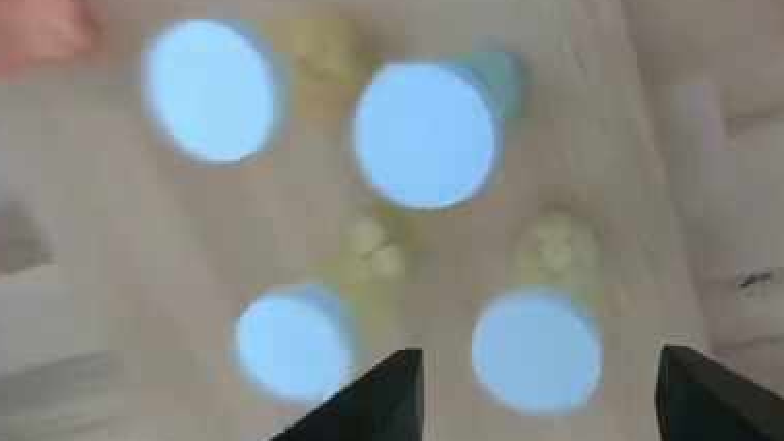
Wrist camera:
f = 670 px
Operator check: the white cap near (x=216, y=90) left or right of TCP?
[A] right
[B] left
=> [B]
remaining TCP advance to the white cap near (x=216, y=90)?
[A] 1.1 in
[B] 1.8 in
=> [A]
My hand camera: how far up or down to the white cap near (x=216, y=90) from my aim?
[A] down by 1.6 in
[B] up by 1.6 in
=> [B]
